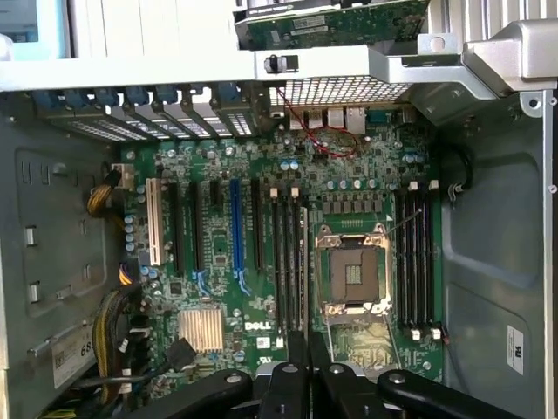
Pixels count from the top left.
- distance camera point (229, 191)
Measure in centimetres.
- 34.9 cm.
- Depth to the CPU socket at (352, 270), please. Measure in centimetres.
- The camera is 35.0 cm from the CPU socket at (352, 270).
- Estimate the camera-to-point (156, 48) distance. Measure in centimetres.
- It's about 36.0 cm away.
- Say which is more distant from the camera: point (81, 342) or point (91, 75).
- The farther one is point (81, 342).
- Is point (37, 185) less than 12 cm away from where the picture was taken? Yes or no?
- No
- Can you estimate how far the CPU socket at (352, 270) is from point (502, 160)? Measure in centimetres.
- Somewhere around 16.6 cm.
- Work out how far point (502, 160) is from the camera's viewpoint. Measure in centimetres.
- Approximately 25.0 cm.
